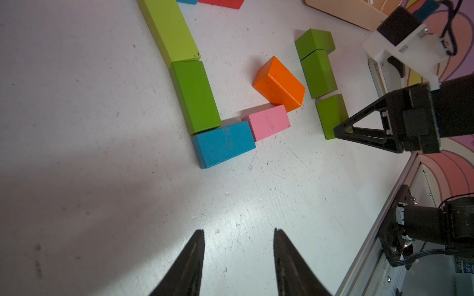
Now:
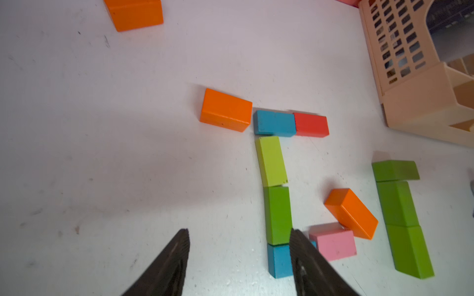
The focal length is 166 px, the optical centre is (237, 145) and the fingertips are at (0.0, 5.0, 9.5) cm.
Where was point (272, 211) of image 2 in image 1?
[185, 92]
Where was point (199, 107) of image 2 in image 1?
out of view
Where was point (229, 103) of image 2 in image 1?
out of view
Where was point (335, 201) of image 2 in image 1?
[263, 75]
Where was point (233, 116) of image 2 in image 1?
out of view
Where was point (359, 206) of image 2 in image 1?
[286, 74]
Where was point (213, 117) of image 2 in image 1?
out of view
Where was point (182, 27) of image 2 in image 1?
out of view
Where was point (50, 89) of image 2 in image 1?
out of view
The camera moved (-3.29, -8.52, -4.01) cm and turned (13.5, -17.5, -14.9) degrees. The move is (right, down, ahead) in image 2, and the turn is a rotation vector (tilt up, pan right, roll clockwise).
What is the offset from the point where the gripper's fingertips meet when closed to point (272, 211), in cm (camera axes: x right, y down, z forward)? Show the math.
Same point in image 1: (185, 92)
Lens distortion: small, but non-square pixels can throw off triangulation
Depth ≈ 19.8 cm
Right of the camera ≈ 4.1 cm
Down from the camera ≈ 7.3 cm
Offset = (right, down, depth) − fingertips = (4.1, 7.3, 19.8) − (0.0, 5.0, 9.5) = (4.1, 2.3, 10.3) cm
Between the fingers? no
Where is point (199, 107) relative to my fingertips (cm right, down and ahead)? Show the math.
Same point in image 1: out of view, so can't triangulate
Depth ≈ 21.8 cm
Right of the camera ≈ -5.0 cm
Down from the camera ≈ -4.7 cm
Offset = (right, down, depth) − fingertips = (-5.0, -4.7, 21.8) − (0.0, 5.0, 9.5) = (-5.0, -9.7, 12.3) cm
Between the fingers? no
